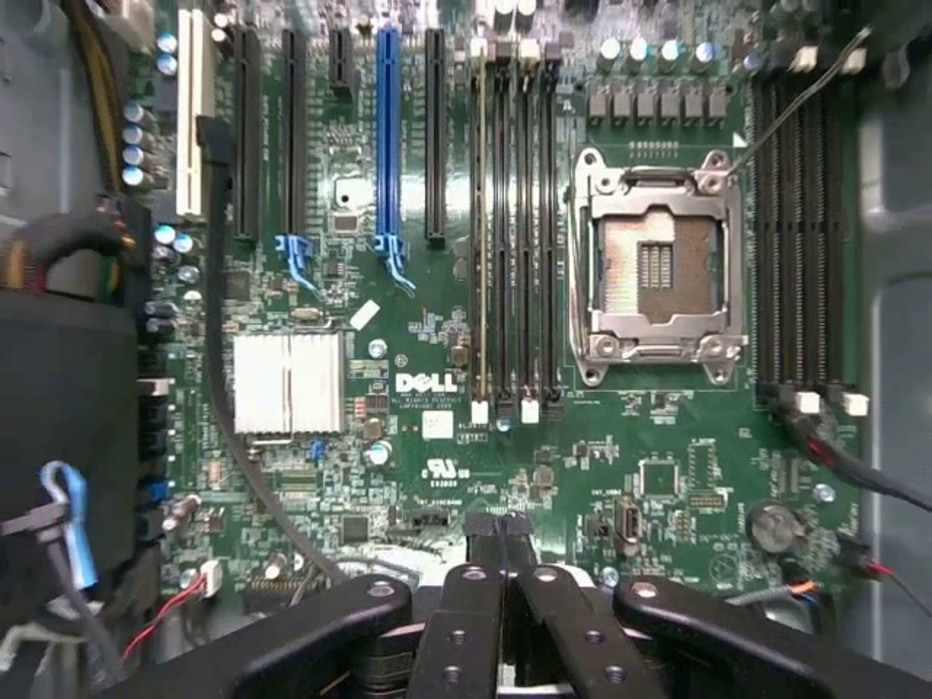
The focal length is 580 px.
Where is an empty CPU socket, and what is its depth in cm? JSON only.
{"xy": [654, 268], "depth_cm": 24.9}
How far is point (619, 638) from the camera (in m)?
0.084
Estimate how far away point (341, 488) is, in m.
0.248
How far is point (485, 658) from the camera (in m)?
0.078
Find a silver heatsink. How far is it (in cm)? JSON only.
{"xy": [289, 382], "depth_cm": 24.1}
